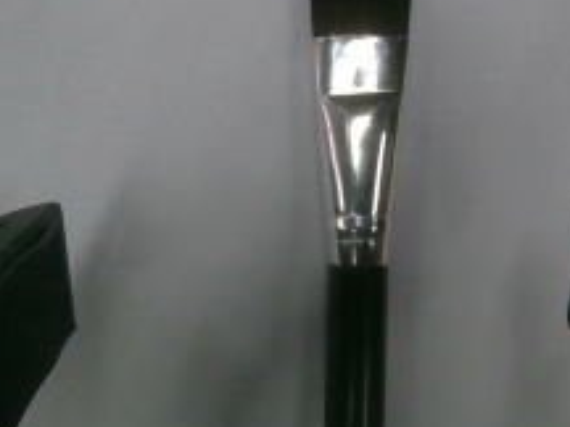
**Question:** Estimate the camera's range to the spot at (344,394). (in cm) Tell me briefly.
**Answer:** The camera is 11.2 cm from the spot at (344,394).

**Question:** Straight-line distance, the spot at (143,25) to the flat makeup brush at pixel (357,138)? (in cm) Tell me briefly.
**Answer:** It's about 5.0 cm.

**Question:** Depth reading at the flat makeup brush at pixel (357,138)? (in cm) Tell me briefly.
**Answer:** I'd say 11.4 cm.

**Question:** Checking: how far is the spot at (460,11) from my camera right now? (in cm) Tell me briefly.
**Answer:** 12.3 cm, roughly.

**Question:** Depth to the spot at (172,336), please. (in cm) Tell me briefly.
**Answer:** It's 11.9 cm away.

**Question:** If you measured straight from the spot at (143,370) to the spot at (460,11) with a ruler, what would you get? (in cm) Tell me briefly.
**Answer:** My estimate is 10.1 cm.

**Question:** depth of the spot at (494,170)
(in cm) Tell me briefly.
**Answer:** I'd estimate 12.5 cm.

**Question:** Guess how far the spot at (558,312) is from the lens. (in cm) Tell me briefly.
**Answer:** 12.8 cm.

